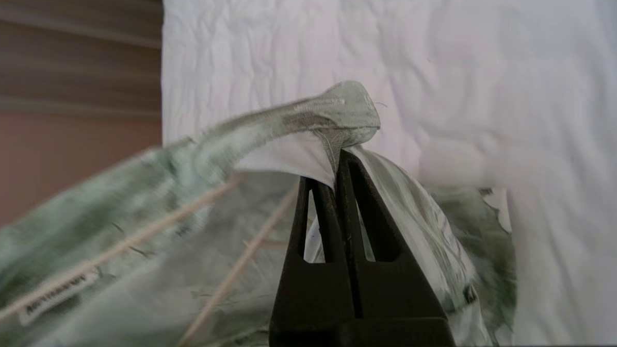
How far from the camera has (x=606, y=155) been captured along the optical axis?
0.21 meters

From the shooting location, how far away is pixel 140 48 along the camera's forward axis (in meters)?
1.44

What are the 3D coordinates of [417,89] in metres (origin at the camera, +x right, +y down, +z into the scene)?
(0.103, -0.079, 0.314)

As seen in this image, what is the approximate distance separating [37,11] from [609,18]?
1.62 metres

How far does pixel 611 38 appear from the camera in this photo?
20.9cm

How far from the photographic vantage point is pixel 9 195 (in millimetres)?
1241

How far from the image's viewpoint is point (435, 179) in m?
0.30

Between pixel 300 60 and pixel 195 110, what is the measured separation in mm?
344

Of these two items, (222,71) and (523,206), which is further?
(222,71)

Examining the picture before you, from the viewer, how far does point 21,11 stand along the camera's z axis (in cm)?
116.2

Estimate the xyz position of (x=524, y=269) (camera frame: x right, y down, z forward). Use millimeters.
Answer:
(162, 73, 249)

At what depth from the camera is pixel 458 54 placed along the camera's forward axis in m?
0.28

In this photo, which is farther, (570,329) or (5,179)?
(5,179)

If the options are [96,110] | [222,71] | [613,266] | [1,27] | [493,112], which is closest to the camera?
[613,266]

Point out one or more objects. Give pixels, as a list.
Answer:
- collar (337,114)
- hanger (130,241)

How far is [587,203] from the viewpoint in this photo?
0.22 metres

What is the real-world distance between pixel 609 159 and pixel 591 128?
0.074 feet

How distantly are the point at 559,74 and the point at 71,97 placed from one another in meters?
1.58
